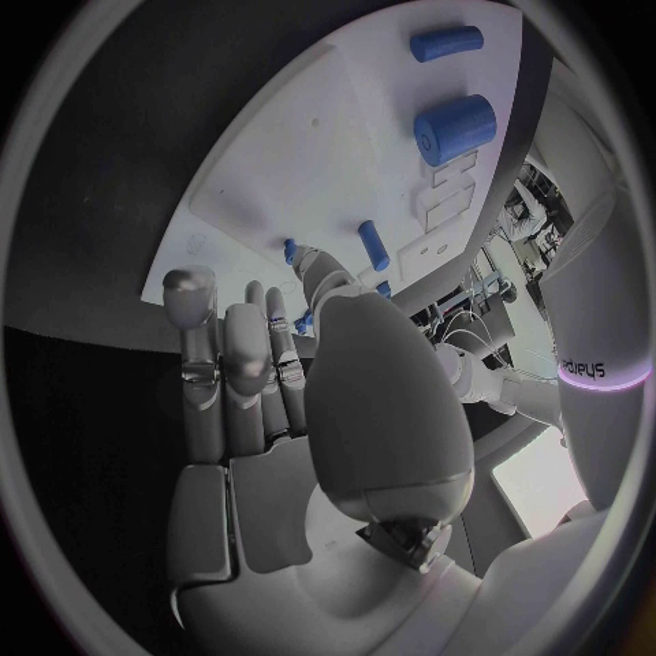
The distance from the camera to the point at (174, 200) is 9.0 centimeters.
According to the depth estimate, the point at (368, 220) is 15.6 centimeters from the camera.
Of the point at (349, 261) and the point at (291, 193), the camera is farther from the point at (349, 261).
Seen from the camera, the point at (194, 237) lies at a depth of 11.4 centimeters.
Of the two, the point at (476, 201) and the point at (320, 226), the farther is the point at (476, 201).
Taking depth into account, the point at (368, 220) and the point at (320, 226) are 4.7 centimeters apart.
